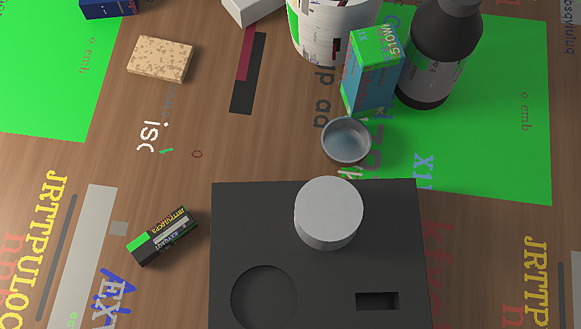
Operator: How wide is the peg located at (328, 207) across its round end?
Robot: Roughly 5.0 cm.
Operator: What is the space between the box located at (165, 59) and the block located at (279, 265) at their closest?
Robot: Roughly 10.7 cm.
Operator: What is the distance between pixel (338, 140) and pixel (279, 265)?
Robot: Roughly 12.4 cm.
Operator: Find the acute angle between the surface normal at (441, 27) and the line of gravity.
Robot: Roughly 63 degrees.
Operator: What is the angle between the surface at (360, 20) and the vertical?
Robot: Roughly 3 degrees.
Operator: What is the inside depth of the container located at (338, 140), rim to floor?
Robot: Roughly 1.4 cm.
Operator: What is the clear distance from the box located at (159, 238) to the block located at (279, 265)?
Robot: Roughly 1.3 cm.
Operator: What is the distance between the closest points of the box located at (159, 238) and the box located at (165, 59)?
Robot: Roughly 11.7 cm.
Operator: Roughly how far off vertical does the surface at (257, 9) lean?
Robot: Roughly 0 degrees.
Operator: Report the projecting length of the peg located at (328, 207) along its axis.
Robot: Roughly 2.9 cm.
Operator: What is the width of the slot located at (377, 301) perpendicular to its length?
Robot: Roughly 1.3 cm.
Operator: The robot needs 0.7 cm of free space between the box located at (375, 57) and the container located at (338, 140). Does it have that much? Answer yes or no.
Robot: No.
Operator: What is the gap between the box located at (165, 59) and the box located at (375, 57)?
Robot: Roughly 13.8 cm.
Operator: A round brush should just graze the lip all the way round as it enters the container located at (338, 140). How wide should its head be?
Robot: Roughly 3.9 cm.
